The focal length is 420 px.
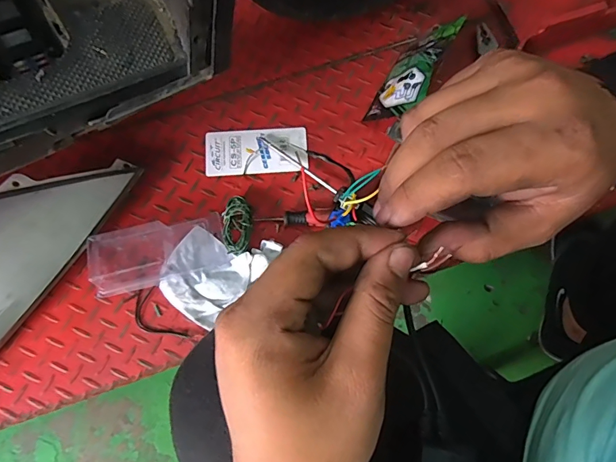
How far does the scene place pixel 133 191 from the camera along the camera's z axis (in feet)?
1.984

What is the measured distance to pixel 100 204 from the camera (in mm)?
563

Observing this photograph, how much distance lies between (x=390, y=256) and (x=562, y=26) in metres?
0.634

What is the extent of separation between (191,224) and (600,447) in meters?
0.493

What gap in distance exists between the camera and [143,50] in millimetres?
357

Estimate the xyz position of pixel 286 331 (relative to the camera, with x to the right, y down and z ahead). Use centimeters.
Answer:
(-0.8, 3.9, 16.4)

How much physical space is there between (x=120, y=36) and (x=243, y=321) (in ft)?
1.010

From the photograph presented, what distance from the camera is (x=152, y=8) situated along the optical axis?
1.221ft

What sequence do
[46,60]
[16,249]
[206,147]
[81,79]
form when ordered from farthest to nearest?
[206,147], [16,249], [46,60], [81,79]

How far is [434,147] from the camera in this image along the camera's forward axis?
0.588 ft

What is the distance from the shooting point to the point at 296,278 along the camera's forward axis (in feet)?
0.557

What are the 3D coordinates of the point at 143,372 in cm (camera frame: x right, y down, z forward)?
(-21.0, 18.2, 54.3)

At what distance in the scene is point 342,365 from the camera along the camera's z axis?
0.169 meters

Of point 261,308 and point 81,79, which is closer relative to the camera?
point 261,308

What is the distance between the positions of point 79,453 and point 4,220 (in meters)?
0.383

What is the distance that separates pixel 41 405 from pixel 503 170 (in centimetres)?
60.2

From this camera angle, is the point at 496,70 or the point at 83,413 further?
the point at 83,413

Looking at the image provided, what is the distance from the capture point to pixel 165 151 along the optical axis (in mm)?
620

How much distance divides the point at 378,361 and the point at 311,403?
0.032m

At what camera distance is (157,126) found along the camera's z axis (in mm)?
629

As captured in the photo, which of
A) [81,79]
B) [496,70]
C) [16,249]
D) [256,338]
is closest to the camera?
[256,338]

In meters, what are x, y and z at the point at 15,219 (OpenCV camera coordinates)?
(-0.364, -0.015, 0.531)

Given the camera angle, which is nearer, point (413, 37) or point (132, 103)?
point (132, 103)
